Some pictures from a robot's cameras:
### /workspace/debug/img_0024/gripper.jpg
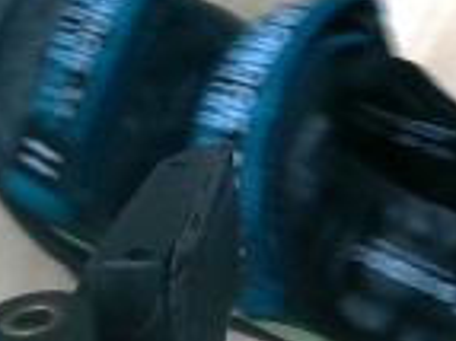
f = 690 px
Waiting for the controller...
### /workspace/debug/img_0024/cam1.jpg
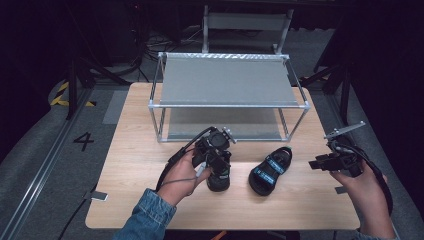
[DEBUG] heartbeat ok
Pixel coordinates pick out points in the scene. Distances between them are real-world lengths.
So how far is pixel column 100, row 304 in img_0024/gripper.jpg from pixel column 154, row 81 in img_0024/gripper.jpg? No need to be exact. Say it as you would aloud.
Ten centimetres
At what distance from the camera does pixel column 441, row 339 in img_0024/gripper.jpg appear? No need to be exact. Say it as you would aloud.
Sixteen centimetres
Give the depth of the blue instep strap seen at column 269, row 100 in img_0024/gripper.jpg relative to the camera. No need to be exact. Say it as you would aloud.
Fifteen centimetres
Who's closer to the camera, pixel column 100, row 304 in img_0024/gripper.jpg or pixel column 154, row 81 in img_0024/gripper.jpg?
Pixel column 100, row 304 in img_0024/gripper.jpg
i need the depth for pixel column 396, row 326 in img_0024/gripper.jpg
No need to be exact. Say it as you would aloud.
Sixteen centimetres
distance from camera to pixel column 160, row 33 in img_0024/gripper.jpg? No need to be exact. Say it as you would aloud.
Seventeen centimetres
